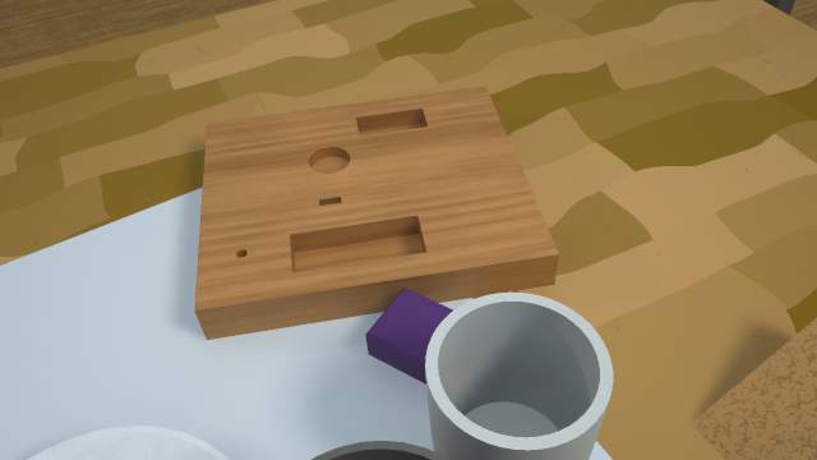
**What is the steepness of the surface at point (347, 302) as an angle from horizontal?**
Around 90°

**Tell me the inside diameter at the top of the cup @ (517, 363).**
Around 0.06 m

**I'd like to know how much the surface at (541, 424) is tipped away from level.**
Around 1°

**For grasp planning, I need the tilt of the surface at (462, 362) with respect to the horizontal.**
Around 88°

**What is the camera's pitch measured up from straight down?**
Around 45°

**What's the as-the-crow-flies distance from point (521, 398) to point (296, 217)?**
Around 0.16 m

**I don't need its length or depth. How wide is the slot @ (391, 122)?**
Around 0.02 m

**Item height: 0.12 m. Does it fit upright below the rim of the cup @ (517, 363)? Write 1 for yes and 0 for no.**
0

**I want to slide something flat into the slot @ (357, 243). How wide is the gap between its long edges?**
Around 0.03 m

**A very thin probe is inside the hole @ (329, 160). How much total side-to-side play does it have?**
Around 0.03 m

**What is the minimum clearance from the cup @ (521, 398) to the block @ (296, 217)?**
Around 0.06 m

